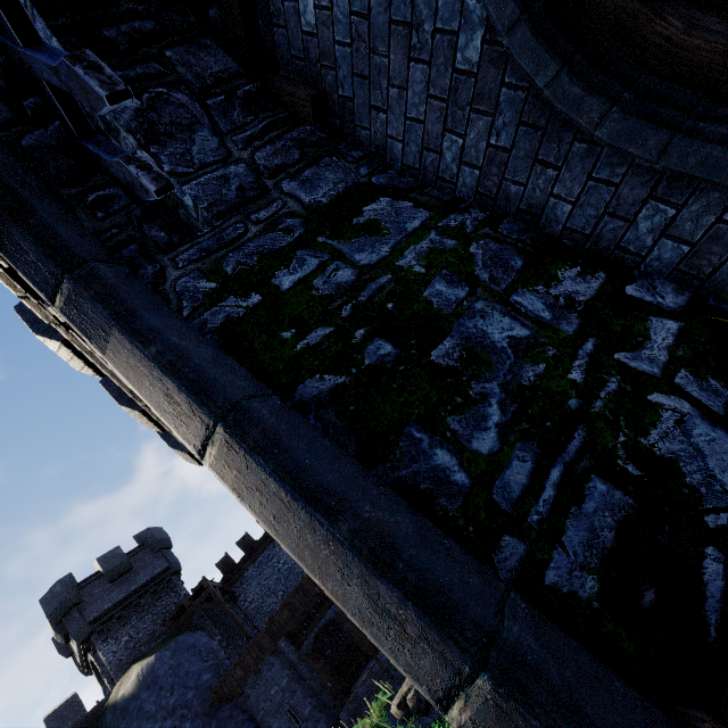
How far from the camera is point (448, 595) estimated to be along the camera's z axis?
1.27m

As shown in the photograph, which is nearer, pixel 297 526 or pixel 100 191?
pixel 297 526

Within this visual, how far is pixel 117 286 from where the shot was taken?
7.06 ft

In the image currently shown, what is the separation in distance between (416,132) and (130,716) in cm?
2549

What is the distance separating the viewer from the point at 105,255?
2.37 meters

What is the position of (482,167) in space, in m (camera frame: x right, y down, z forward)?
(0.91, -1.50, 2.78)

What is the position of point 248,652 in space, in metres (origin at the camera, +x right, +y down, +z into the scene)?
(-5.57, 13.90, 17.55)

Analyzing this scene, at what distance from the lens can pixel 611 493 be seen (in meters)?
1.67

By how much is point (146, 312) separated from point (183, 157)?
1.58 meters

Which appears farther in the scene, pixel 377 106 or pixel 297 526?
pixel 377 106

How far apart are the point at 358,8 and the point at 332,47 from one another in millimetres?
390

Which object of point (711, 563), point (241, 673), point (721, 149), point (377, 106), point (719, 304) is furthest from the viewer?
point (241, 673)

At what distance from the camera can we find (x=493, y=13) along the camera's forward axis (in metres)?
1.93

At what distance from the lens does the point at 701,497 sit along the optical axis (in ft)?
5.42

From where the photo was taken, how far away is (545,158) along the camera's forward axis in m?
2.46

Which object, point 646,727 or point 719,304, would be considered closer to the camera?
point 646,727

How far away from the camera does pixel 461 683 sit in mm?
1174

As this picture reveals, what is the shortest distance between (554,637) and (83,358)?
30.7 feet

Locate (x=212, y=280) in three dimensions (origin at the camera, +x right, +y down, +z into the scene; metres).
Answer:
(-1.04, -0.58, 2.50)

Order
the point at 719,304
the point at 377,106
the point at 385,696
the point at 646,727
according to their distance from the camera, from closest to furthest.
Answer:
the point at 646,727 → the point at 719,304 → the point at 377,106 → the point at 385,696

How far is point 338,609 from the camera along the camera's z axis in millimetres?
17891

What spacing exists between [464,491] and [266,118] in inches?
137

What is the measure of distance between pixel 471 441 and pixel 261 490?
1.03 m
